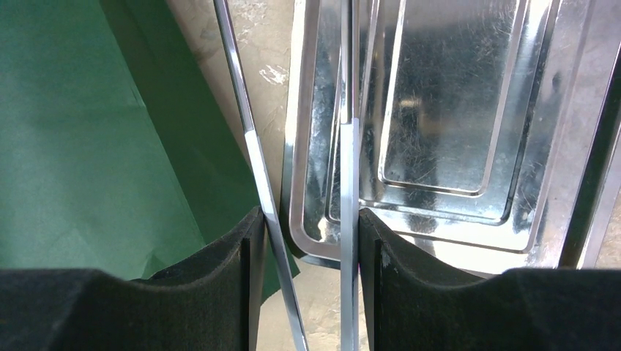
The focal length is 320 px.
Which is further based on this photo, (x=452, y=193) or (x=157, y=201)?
(x=452, y=193)

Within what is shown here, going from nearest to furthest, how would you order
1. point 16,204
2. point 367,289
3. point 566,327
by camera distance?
point 566,327 < point 367,289 < point 16,204

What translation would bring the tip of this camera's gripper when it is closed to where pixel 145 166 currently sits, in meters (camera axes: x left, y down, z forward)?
(0.106, -0.024, 0.049)

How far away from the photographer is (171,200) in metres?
0.200

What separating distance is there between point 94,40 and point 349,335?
23.4cm

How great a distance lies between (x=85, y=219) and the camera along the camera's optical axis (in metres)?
0.187

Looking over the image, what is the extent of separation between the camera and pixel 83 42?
7.97 inches

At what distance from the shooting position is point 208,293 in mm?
64

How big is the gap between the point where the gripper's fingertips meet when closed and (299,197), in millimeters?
150

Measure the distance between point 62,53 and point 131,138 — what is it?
0.237 ft

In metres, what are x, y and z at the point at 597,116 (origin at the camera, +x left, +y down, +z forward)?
(-0.209, -0.047, 0.231)

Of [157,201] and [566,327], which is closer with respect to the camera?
[566,327]

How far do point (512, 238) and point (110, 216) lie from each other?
0.981 feet

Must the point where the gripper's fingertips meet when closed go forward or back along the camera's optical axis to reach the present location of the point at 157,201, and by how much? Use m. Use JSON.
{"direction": "forward", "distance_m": 0.047}

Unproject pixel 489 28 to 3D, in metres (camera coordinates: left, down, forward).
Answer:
(-0.131, -0.115, 0.237)

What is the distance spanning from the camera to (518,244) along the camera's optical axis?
26.2cm

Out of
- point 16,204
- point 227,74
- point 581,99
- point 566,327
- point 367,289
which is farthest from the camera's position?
point 227,74

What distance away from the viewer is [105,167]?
0.193 metres

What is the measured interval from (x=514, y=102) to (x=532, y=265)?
0.137 metres

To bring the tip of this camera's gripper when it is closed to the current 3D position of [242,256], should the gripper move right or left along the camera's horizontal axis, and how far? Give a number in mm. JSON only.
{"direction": "left", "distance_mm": 20}

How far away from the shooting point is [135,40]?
222 mm

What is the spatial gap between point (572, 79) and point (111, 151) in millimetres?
324

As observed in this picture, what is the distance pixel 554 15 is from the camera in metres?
0.226

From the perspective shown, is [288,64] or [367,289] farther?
[288,64]

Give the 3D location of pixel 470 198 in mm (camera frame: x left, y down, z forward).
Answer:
(-129, 16, 264)

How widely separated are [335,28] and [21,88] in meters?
0.223

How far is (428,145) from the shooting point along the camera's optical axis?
264mm
